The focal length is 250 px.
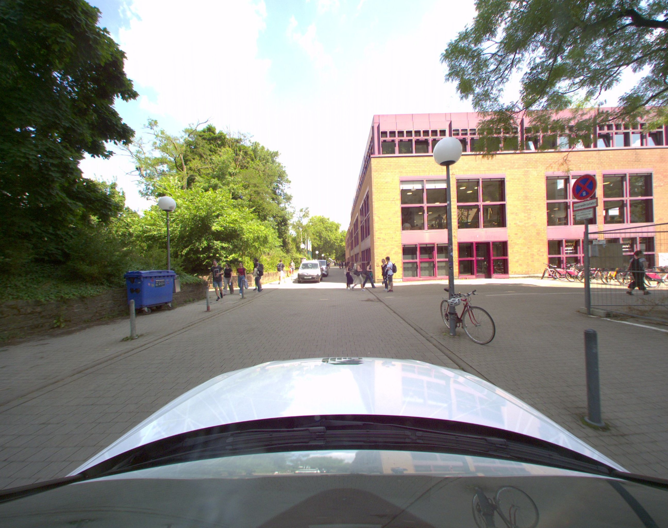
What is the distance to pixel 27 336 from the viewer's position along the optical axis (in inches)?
210

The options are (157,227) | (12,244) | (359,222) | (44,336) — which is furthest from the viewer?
(359,222)

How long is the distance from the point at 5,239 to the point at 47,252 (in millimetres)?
1365

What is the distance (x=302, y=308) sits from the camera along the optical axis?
8435mm

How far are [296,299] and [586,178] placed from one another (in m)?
9.69

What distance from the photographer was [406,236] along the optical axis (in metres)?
18.3

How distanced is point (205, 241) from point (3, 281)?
10709 millimetres

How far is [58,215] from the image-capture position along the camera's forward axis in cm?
648

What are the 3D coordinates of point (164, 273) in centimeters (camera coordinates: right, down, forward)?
(-576, 35, 825)

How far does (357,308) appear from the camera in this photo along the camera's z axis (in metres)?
8.38

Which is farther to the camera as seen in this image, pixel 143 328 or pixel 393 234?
pixel 393 234

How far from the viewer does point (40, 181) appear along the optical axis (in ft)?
18.6

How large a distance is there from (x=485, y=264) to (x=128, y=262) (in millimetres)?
22319

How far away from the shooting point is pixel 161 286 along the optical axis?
820 cm

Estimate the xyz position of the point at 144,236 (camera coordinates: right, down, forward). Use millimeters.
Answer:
(-13393, -1775, 17224)

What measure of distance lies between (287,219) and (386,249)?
88.4ft

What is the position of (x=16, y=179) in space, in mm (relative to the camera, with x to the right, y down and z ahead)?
(-7865, -2003, 6093)

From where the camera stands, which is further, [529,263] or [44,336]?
[529,263]

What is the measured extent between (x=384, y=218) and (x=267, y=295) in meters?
10.3

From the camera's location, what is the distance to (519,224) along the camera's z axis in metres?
18.3

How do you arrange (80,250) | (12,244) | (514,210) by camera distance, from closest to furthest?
(12,244) < (80,250) < (514,210)

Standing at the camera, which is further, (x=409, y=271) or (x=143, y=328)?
(x=409, y=271)

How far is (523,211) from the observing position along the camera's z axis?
18291mm
